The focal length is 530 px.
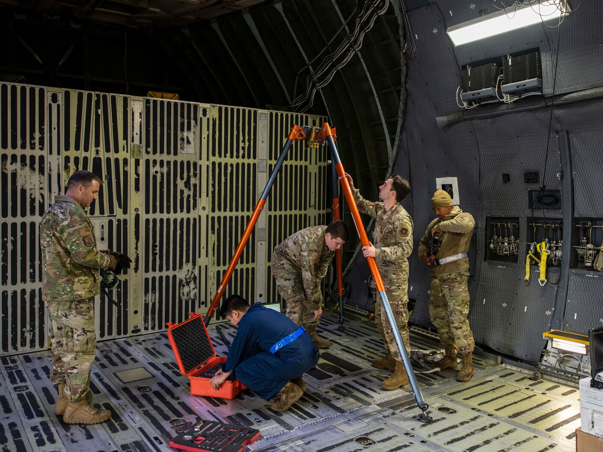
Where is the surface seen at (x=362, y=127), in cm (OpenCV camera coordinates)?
(89, -142, 758)

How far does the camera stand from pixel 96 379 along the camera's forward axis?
5.29 meters

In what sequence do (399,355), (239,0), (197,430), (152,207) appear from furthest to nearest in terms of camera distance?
(239,0) > (152,207) > (399,355) > (197,430)

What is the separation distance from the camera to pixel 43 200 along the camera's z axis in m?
6.12

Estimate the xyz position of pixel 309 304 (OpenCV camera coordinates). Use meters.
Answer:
(0.09, 0.85, 5.82)

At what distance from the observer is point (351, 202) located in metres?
5.09

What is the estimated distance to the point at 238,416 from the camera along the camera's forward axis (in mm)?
4468

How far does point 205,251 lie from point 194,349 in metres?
1.83

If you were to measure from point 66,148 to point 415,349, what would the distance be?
4540 millimetres

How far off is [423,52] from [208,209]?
11.1 feet

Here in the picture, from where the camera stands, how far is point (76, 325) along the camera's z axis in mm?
4362

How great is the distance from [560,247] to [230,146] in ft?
14.1

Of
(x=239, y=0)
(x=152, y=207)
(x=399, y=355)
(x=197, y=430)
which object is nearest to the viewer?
(x=197, y=430)

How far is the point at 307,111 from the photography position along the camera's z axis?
836 centimetres

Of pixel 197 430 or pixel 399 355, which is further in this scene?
pixel 399 355

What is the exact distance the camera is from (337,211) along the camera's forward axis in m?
7.00

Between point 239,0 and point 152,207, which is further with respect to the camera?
point 239,0

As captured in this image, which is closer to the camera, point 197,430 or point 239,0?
point 197,430

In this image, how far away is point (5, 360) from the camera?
19.4 feet

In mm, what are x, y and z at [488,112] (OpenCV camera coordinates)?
(2070, -1260, 5678)

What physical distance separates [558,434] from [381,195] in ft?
8.50

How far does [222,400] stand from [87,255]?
1699mm

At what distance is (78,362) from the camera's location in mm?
4364
